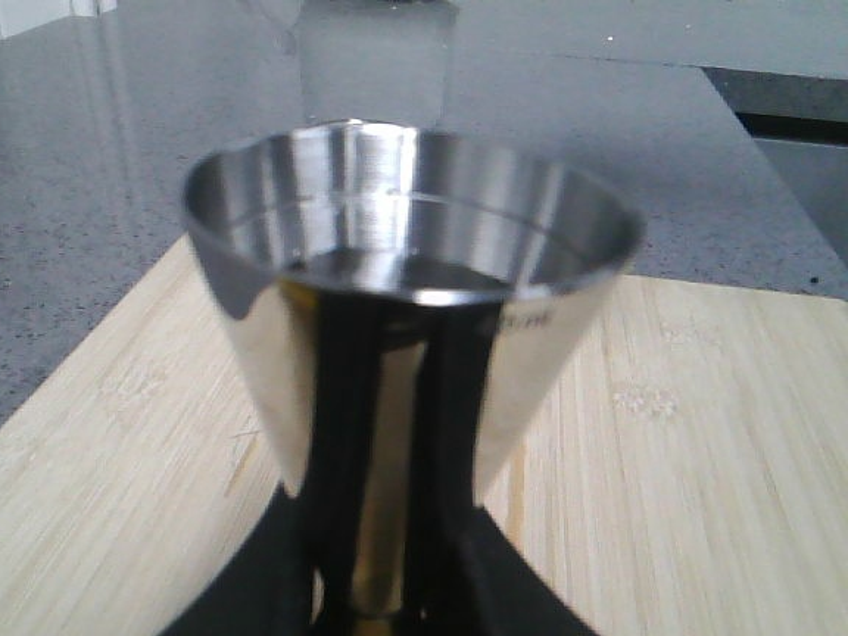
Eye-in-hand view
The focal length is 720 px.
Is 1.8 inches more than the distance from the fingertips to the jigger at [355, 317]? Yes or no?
No
